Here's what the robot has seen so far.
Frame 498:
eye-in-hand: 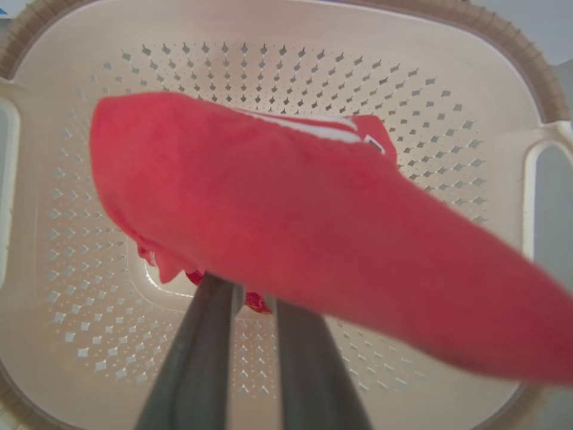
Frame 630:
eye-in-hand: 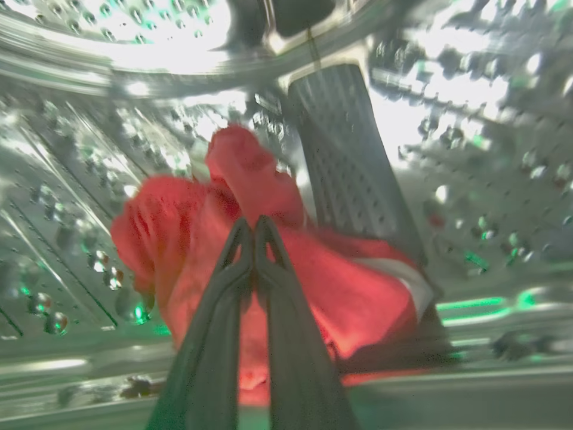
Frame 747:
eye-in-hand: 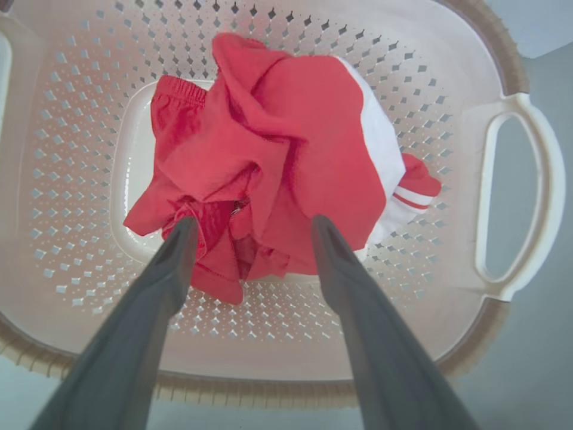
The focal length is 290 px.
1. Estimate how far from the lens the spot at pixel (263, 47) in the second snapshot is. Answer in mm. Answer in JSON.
{"estimate_mm": 287}
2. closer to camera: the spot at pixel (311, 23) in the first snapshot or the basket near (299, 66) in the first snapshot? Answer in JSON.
{"estimate": "spot at pixel (311, 23) in the first snapshot"}
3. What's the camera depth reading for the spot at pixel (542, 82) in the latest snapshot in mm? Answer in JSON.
{"estimate_mm": 351}
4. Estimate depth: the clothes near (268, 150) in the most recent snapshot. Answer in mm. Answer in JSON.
{"estimate_mm": 149}
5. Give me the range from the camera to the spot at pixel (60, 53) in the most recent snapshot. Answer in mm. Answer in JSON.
{"estimate_mm": 169}
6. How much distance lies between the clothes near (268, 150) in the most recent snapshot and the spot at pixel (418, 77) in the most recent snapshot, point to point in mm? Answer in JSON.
{"estimate_mm": 142}
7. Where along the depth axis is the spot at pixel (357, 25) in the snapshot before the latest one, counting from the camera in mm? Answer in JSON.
{"estimate_mm": 267}
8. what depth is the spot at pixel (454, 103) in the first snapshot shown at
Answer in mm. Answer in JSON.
{"estimate_mm": 199}
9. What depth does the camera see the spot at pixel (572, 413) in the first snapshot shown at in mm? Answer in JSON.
{"estimate_mm": 330}
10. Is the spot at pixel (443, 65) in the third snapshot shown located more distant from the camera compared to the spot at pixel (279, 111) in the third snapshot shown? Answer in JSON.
{"estimate": true}
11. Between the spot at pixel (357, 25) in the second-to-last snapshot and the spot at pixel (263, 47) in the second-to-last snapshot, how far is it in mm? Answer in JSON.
{"estimate_mm": 90}
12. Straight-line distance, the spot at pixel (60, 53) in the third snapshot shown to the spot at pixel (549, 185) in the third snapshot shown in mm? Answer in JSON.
{"estimate_mm": 291}
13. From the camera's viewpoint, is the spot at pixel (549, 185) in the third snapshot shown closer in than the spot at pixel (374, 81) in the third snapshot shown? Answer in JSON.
{"estimate": true}
